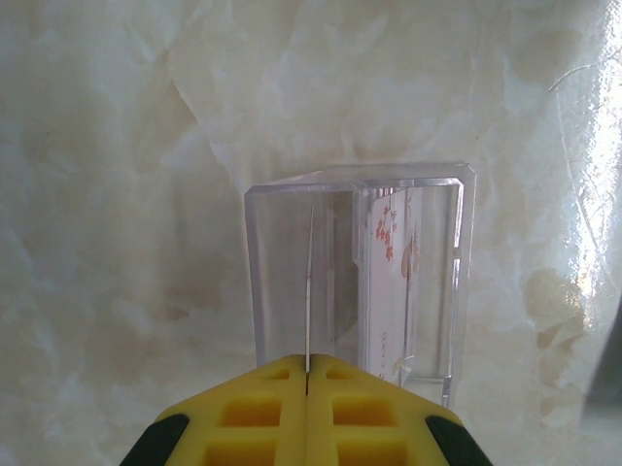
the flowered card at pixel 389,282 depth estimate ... 5in
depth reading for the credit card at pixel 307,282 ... 7in
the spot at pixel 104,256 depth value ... 8in
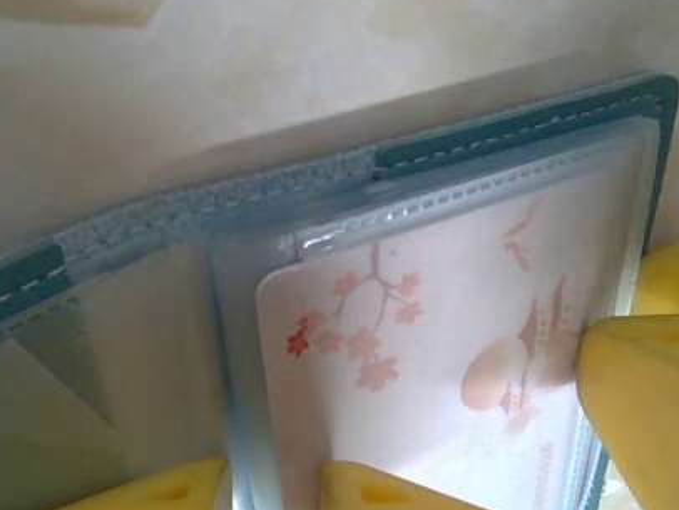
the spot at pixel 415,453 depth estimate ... 4in
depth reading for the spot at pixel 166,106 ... 3in
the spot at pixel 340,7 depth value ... 3in
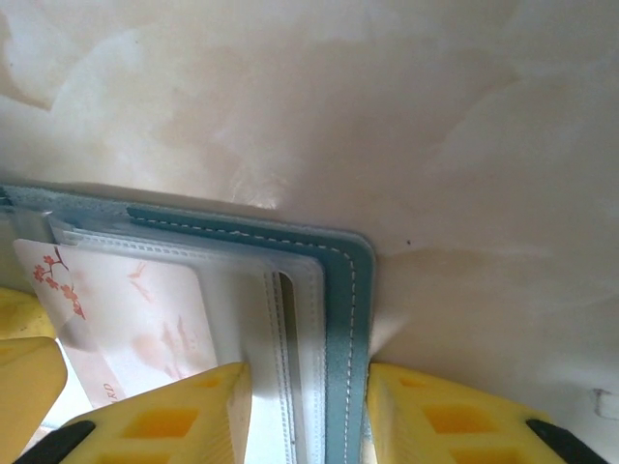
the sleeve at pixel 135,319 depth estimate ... 4in
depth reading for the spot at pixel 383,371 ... 3in
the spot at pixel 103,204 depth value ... 4in
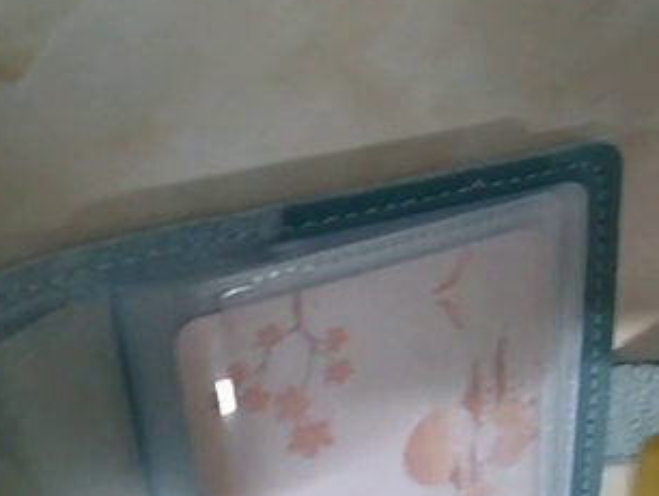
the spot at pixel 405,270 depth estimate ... 4in
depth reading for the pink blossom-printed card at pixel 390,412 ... 4in
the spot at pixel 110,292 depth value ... 4in
